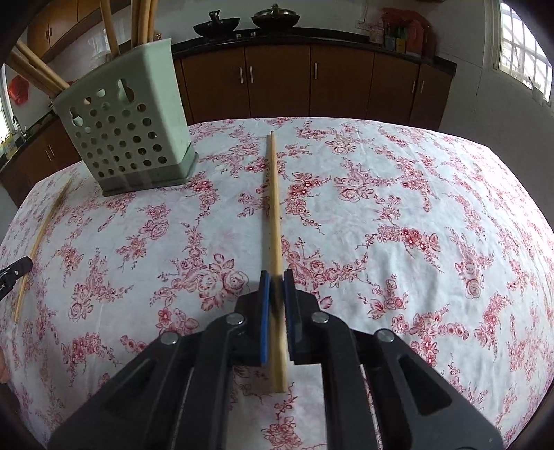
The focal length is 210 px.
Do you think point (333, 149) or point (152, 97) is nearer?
point (152, 97)

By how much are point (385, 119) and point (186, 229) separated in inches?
63.51

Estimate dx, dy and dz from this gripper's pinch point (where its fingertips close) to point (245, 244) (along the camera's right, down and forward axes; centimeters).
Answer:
(-2.3, -2.3, 2.2)

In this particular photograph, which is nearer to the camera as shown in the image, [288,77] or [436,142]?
[436,142]

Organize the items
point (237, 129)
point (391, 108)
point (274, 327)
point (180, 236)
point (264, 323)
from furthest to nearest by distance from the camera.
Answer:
point (391, 108) > point (237, 129) > point (180, 236) > point (274, 327) > point (264, 323)

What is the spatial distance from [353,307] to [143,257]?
0.512ft

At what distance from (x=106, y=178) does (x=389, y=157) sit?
0.34 meters

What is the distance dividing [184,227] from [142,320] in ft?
0.27

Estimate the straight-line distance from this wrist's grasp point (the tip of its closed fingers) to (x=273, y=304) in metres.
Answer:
0.01

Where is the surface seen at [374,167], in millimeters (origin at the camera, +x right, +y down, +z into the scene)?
(109, -65, 212)

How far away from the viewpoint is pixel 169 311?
11.8 cm

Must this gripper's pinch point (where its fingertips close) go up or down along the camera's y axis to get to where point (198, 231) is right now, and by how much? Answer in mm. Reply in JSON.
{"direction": "up", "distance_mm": 32}

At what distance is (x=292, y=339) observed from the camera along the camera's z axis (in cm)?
7.2

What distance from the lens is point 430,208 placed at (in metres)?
0.17

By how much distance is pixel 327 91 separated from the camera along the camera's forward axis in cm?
112.8

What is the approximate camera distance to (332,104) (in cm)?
119.9

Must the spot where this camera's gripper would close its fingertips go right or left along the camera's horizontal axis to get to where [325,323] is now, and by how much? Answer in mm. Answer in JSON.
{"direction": "right", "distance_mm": 18}

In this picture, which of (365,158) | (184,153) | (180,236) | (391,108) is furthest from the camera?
(391,108)

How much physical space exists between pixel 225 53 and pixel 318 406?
54.40 inches

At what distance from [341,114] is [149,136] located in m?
1.41

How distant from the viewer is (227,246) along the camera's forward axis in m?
0.15

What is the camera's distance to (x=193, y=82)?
99.7 cm

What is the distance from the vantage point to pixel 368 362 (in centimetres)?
6.3

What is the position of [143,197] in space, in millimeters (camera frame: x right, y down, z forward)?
(-140, -31, 192)

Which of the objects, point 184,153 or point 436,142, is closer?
point 184,153

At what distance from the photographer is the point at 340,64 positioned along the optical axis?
98.0cm

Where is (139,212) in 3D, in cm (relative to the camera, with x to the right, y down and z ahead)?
(-13.3, -1.3, 17.7)
